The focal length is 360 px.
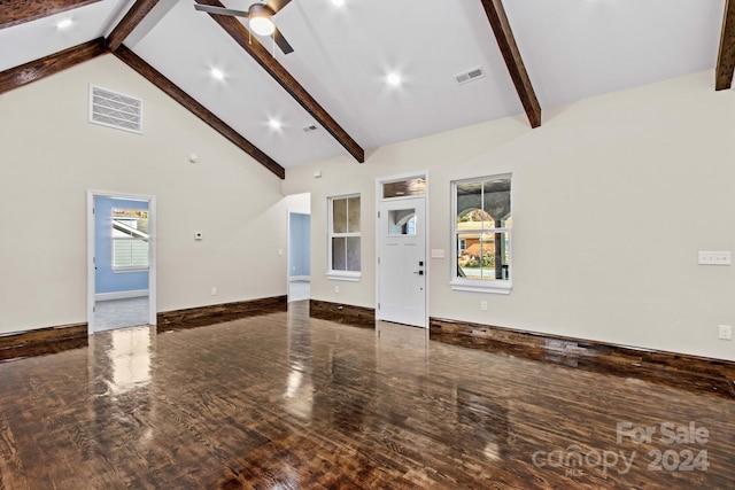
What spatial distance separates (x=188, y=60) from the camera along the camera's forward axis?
5199 mm

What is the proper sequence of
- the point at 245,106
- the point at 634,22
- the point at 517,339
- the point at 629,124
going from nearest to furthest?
the point at 634,22 → the point at 629,124 → the point at 517,339 → the point at 245,106

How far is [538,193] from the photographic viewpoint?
14.8ft

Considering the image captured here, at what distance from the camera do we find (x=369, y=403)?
290cm

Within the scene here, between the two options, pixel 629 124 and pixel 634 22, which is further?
pixel 629 124

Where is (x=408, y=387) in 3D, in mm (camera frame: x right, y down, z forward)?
(364, 1272, 3232)

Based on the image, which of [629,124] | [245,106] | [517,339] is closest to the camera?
[629,124]

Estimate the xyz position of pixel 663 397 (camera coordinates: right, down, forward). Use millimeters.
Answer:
(2456, 1268, 3006)

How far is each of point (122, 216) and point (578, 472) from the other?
9.81 m

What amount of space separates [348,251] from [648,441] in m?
5.08

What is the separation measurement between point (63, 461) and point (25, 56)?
15.7ft

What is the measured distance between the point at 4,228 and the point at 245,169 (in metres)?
3.63

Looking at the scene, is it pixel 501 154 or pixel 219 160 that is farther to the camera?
pixel 219 160

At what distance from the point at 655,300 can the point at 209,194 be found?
6.70 m

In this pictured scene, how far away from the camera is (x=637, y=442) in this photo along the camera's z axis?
232 cm

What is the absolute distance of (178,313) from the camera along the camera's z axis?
20.2ft

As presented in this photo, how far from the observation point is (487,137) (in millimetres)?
4910

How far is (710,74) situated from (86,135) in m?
7.54

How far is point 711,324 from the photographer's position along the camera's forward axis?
353 cm

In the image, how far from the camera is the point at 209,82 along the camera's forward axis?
555 cm

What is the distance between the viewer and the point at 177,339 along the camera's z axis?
495 centimetres

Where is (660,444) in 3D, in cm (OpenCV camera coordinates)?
(186, 127, 230)

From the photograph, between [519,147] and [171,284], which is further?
[171,284]
